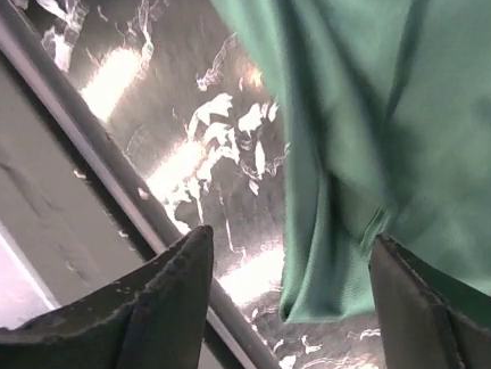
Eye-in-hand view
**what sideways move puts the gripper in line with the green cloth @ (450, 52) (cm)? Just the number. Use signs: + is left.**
-6.2

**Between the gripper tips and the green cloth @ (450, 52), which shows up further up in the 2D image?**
the green cloth @ (450, 52)

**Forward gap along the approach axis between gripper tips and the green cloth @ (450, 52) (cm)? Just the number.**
6.5

